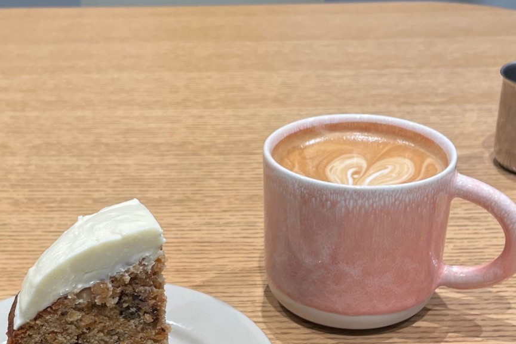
[request] Estimate how far from the lens the point at (x=49, y=218) is. Measure in cm. Number only.
[reply] 63.8
[request] From the camera's point of view, is the slice of cake located at (x=91, y=329) or the mug rim farther away?
[reply] mug rim
[request] What's the camera's distance to the point at (x=303, y=184)? Measure in cm. Number only.
[reply] 49.5
[request] For this image, determine the depth of the point at (x=424, y=278). Measure in cm. Number only.
[reply] 51.7
[request] So how far away from us is the point at (x=214, y=318) in this picture? Measure in cm. Number only.
[reply] 51.2
[request] From the point at (x=214, y=318), how far is the mug rim located at (x=371, y=119)? Measure in cm. Number only.
[reply] 13.9
